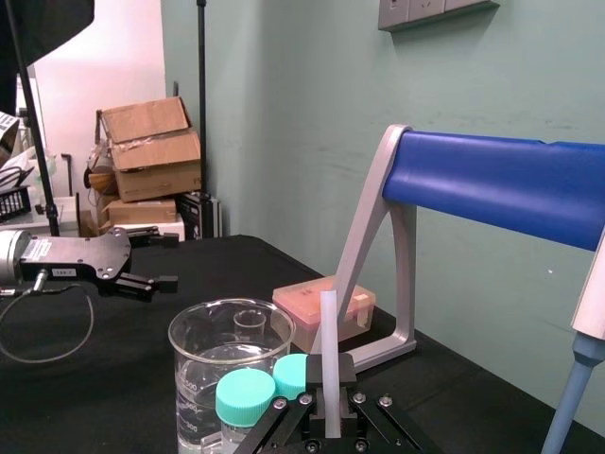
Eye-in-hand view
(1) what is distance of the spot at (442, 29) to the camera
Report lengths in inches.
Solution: 29.1 in
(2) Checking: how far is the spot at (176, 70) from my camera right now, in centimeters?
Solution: 229.9 cm
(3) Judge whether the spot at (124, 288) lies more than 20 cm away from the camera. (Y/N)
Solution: Y
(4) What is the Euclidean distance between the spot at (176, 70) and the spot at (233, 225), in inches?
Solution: 46.4 in
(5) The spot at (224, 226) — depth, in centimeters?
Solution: 191.9 cm
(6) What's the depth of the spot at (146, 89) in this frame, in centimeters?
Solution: 248.4 cm
